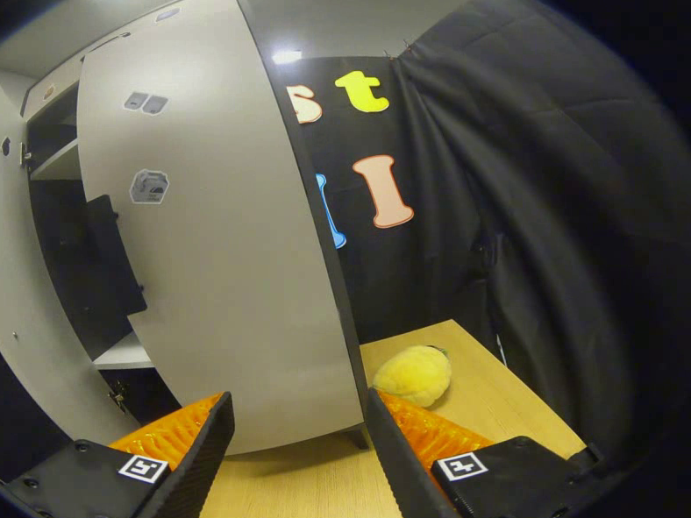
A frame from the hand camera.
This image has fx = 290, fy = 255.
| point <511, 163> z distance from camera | 27.7in. |
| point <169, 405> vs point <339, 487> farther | Point <169, 405>. |
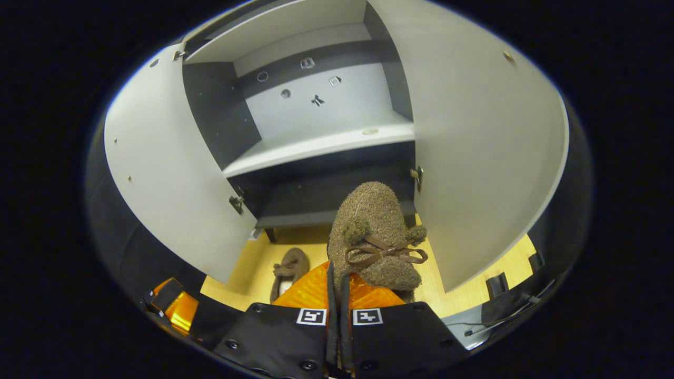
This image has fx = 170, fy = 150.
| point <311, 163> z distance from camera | 23.1in. |
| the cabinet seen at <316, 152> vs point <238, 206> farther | Point <238, 206>. |
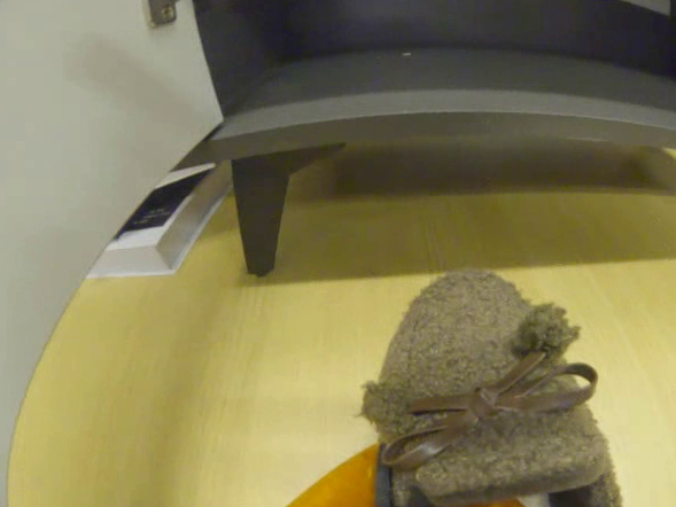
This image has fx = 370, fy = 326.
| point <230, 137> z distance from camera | 6.1in. |
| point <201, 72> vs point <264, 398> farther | Point <264, 398>. |
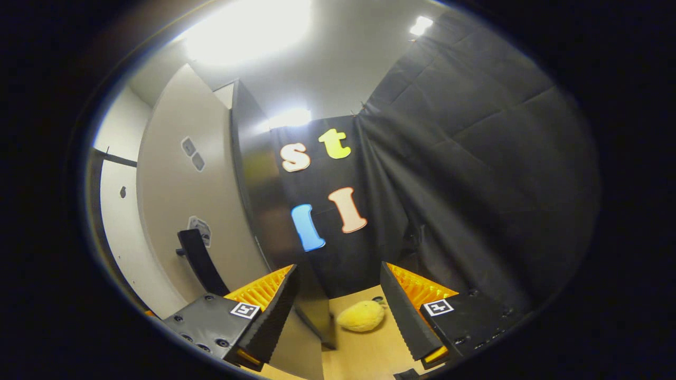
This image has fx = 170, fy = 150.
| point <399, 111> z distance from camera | 29.9in. |
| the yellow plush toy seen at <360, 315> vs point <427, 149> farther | Point <427, 149>. |
